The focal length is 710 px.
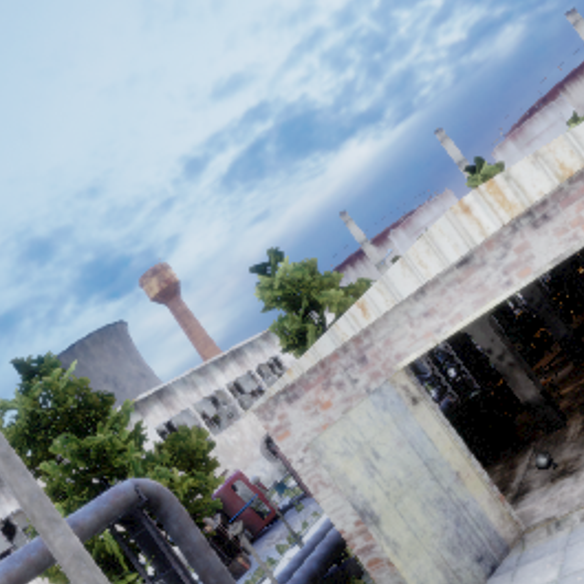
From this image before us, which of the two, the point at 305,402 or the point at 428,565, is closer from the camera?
the point at 428,565

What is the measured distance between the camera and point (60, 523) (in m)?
8.89

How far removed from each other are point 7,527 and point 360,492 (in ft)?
156

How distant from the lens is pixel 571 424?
57.8 feet

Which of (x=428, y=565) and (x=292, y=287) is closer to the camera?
(x=428, y=565)

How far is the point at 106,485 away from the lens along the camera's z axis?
54.3 feet

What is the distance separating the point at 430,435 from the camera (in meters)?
13.0

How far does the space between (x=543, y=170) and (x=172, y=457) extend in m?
11.0

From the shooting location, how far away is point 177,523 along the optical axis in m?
14.3

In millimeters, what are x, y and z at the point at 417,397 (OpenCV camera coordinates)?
(2346, 2070, 13272)

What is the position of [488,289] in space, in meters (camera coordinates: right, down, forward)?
(3.38, 0.04, 12.46)

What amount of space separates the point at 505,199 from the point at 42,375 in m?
11.0

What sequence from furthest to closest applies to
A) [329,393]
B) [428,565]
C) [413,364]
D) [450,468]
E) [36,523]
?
[413,364] > [329,393] > [450,468] > [428,565] > [36,523]

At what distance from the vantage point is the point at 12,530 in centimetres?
4782

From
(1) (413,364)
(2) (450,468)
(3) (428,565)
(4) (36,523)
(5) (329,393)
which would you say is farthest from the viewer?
(1) (413,364)

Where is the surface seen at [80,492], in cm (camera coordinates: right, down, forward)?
(-494, 472, 1581)

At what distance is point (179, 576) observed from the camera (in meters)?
14.7

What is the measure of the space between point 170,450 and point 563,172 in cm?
1109

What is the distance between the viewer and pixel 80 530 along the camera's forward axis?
495 inches

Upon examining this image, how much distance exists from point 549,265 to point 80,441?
10674 mm

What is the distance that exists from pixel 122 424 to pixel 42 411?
199 centimetres

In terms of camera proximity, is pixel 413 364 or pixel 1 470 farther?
pixel 413 364

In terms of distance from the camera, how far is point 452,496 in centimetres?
1257
